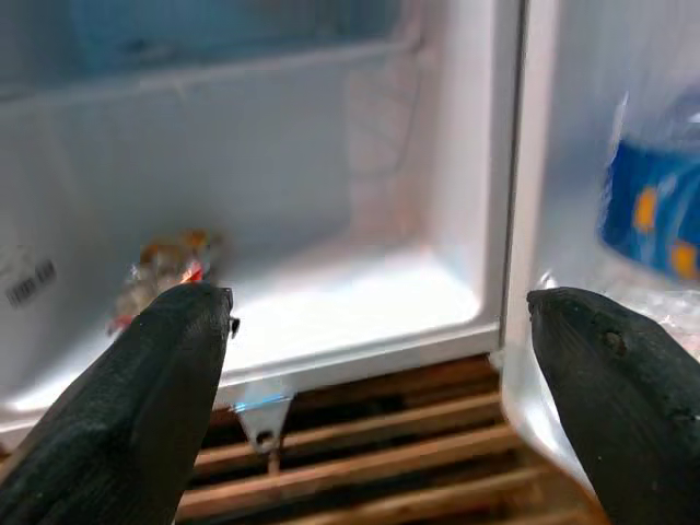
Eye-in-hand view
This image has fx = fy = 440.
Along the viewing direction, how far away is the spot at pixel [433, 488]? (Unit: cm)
42 centimetres, roughly.
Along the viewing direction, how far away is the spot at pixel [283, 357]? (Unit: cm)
31 centimetres, roughly.
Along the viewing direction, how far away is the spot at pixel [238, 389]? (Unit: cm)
31 centimetres, roughly.
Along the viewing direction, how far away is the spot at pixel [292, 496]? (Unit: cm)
27 centimetres, roughly.
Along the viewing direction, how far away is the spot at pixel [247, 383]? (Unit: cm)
31 centimetres, roughly.
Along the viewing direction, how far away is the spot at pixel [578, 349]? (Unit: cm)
8 centimetres, roughly.
